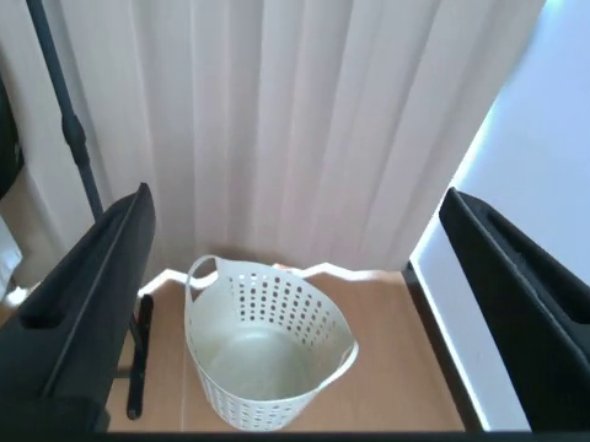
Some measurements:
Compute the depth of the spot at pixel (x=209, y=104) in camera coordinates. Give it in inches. About 40.4 inches.
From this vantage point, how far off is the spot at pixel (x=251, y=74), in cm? About 99.0 centimeters.
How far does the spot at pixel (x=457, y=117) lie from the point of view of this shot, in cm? About 114.1 centimeters.
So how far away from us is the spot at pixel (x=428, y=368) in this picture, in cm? About 137.9 centimeters.
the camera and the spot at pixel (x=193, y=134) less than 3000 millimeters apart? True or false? True.
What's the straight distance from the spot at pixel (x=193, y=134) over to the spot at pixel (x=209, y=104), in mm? About 102 millimeters.
